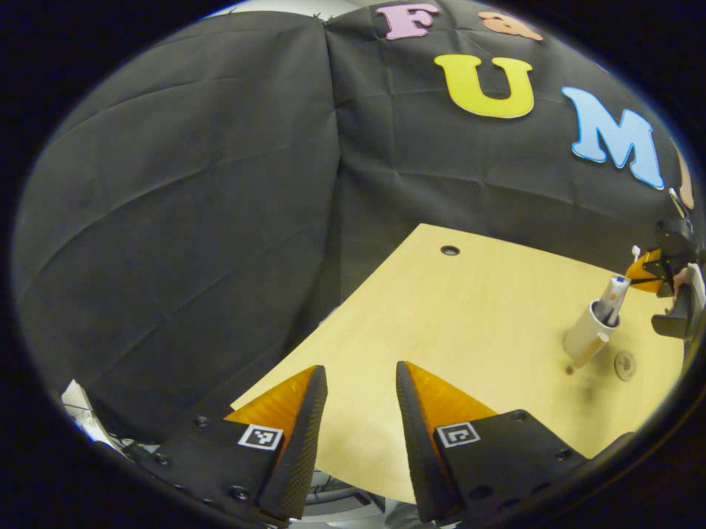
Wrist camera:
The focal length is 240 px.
Quick sanity check: the table at x=479, y=323 more than 20 cm out from the camera?

Yes

Quick sanity check: the spot at x=421, y=229 more than 59 cm out from the camera?

Yes

Quick sanity check: the spot at x=269, y=293 more than 100 cm out from the camera?

No

Quick sanity check: the spot at x=348, y=361 more than 30 cm out from the camera?

Yes

Quick sanity check: the spot at x=446, y=325 more than 20 cm out from the camera?

Yes

